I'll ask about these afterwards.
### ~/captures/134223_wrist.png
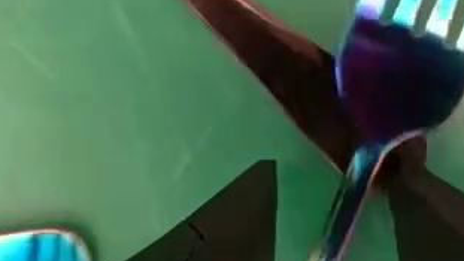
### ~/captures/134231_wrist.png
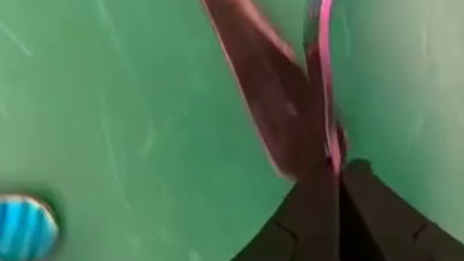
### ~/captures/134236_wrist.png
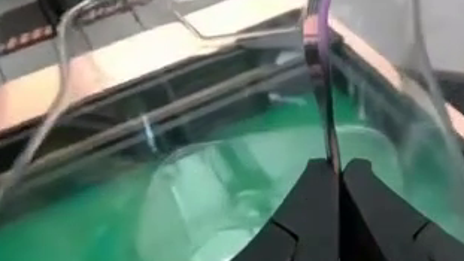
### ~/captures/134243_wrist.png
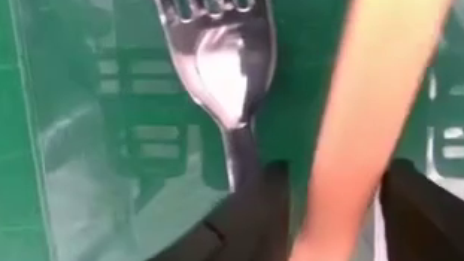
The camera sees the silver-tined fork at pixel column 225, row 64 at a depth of 3.6 inches.
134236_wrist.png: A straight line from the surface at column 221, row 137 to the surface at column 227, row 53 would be 3.0 inches long.
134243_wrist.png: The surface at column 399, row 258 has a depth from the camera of 3.5 inches.
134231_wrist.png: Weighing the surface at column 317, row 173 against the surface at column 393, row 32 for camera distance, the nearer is the surface at column 317, row 173.
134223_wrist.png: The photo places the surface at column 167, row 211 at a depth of 5.1 inches.
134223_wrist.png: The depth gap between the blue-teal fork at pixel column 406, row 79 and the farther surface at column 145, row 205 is 1.2 inches.
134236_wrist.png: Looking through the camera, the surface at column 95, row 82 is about 14.8 inches away.
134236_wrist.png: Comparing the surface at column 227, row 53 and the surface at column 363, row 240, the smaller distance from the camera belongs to the surface at column 363, row 240.
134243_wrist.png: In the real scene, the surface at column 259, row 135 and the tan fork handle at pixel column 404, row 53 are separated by 1.4 inches, point to point.
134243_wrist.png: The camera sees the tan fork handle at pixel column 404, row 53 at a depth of 3.2 inches.
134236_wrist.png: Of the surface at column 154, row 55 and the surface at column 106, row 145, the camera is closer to the surface at column 106, row 145.
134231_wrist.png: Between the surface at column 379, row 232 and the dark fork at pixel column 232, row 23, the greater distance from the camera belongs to the dark fork at pixel column 232, row 23.
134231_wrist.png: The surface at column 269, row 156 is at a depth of 5.2 inches.
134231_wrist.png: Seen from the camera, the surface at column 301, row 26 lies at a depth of 4.9 inches.
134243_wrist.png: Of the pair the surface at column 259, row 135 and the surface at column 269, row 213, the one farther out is the surface at column 259, row 135.
